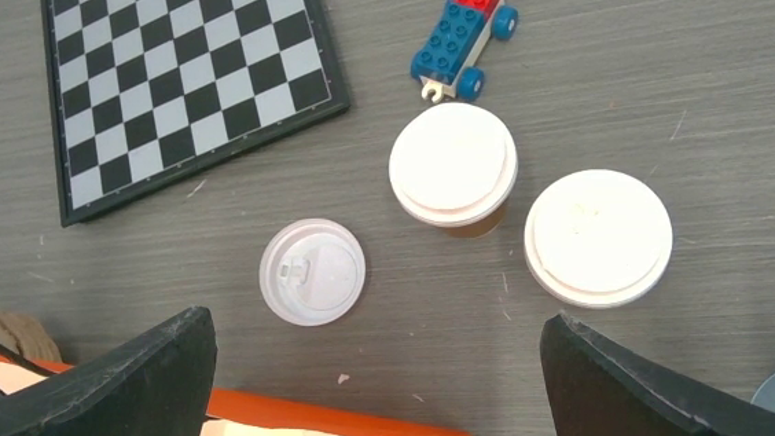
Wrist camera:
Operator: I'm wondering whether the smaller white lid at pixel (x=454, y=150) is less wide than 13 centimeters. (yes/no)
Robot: Yes
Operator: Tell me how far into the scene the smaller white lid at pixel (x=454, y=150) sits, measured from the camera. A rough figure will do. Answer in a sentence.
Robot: The smaller white lid at pixel (x=454, y=150) sits about 41 centimeters away.
